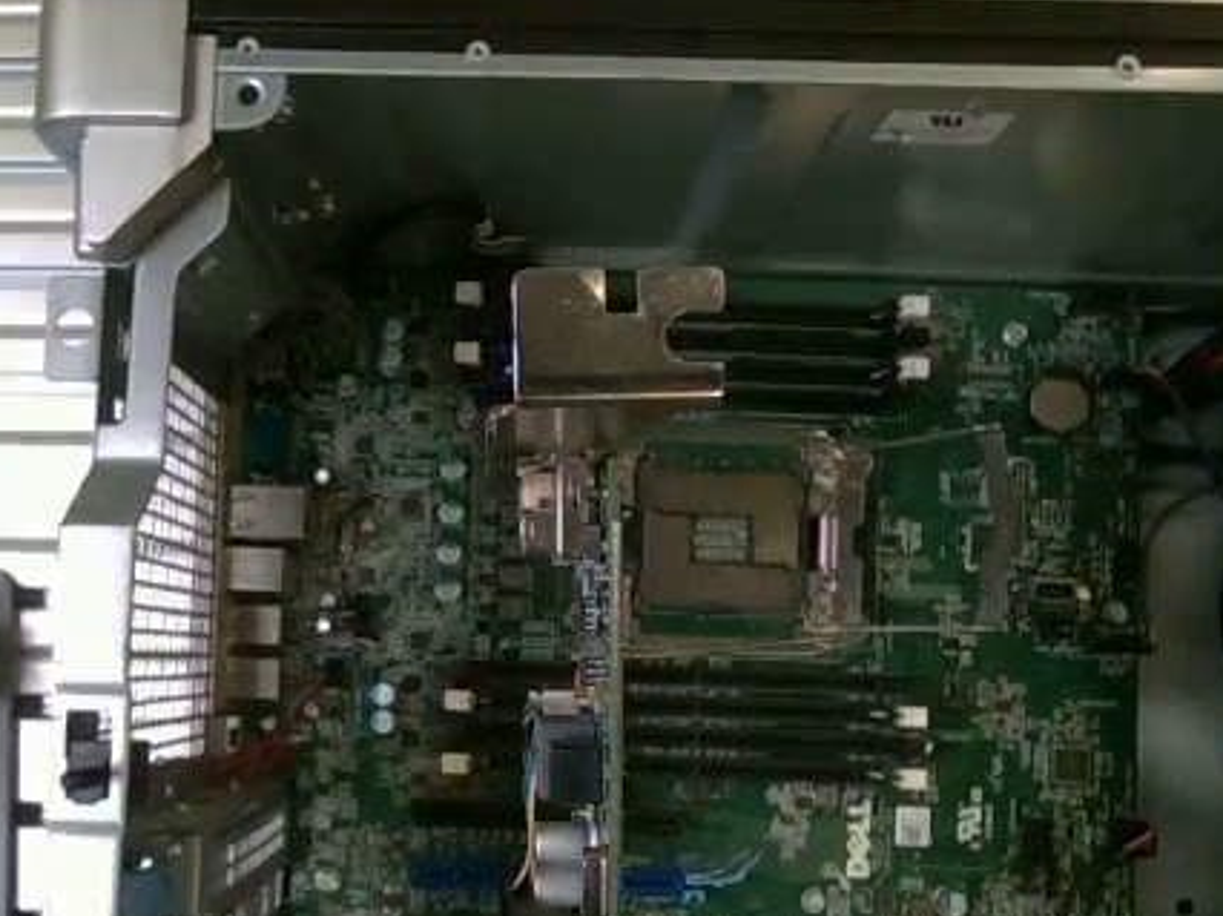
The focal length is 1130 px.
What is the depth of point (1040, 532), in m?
0.383
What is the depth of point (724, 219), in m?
0.348
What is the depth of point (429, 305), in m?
0.390
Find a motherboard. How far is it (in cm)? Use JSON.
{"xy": [871, 587], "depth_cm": 38.2}
